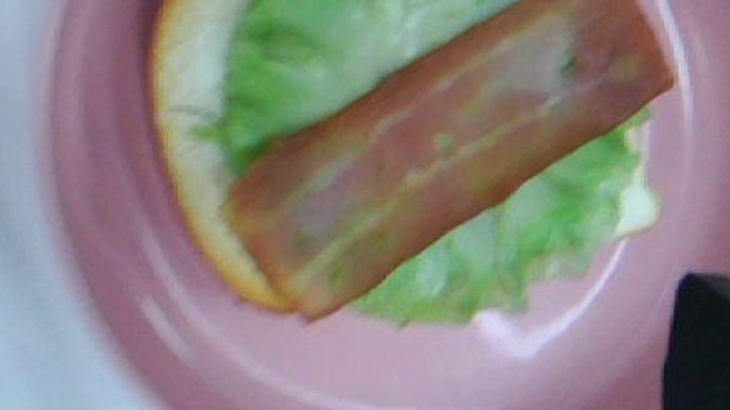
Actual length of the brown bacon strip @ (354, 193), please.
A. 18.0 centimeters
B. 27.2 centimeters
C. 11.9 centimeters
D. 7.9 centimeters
C

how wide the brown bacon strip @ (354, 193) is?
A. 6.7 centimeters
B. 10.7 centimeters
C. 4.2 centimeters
C

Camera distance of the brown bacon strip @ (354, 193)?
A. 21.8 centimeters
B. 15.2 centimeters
A

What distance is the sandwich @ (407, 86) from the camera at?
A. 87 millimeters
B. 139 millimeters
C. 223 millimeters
C

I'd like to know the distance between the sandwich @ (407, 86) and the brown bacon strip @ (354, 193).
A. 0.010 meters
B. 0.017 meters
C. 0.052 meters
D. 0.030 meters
D

